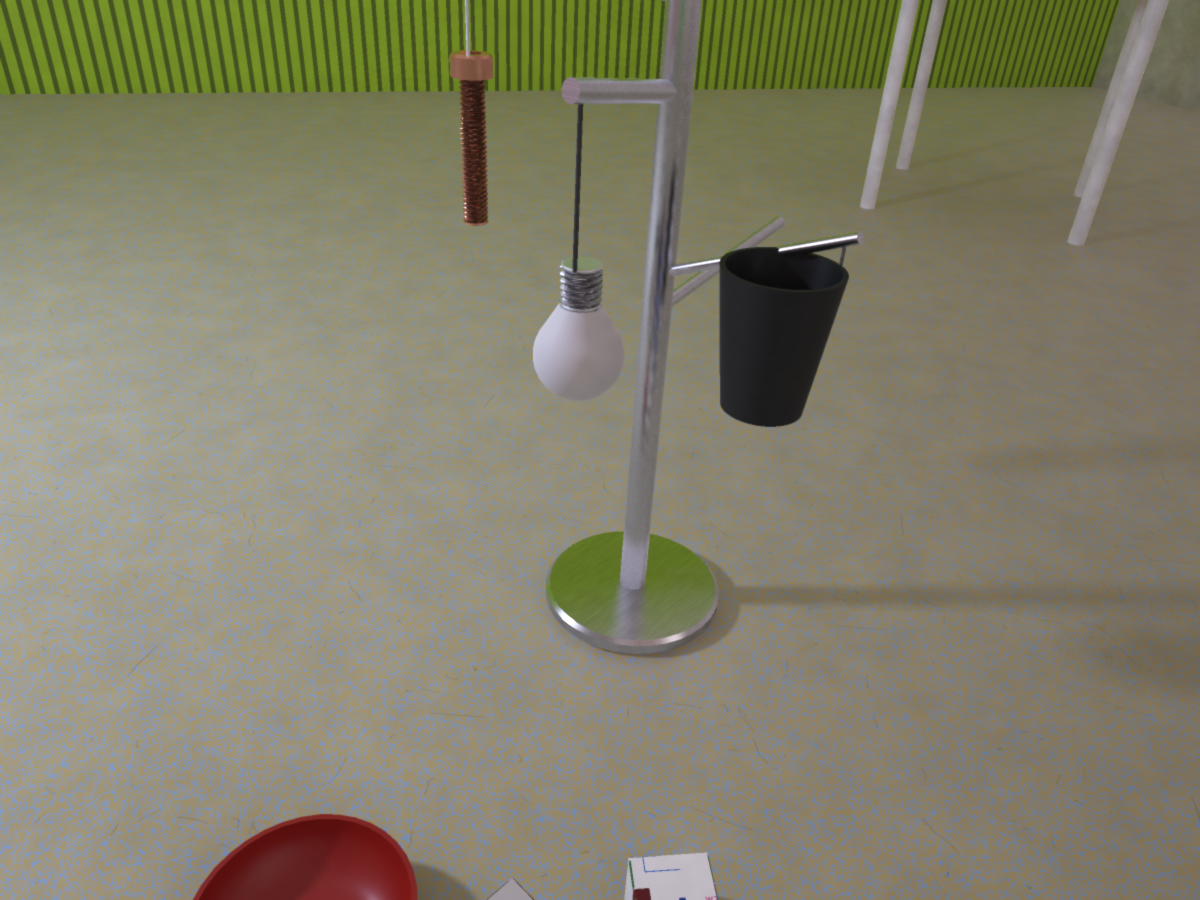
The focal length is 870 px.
- the bolt seen at (473, 130) to the point at (693, 833) depth separation: 11 cm
- the bulb seen at (579, 337) camera depth: 52 cm
- straight-line distance the point at (527, 74) to the bolt seen at (473, 130): 217 cm
- measured depth of the cup seen at (774, 330): 46 cm
- the point at (425, 288) observed depth: 126 cm
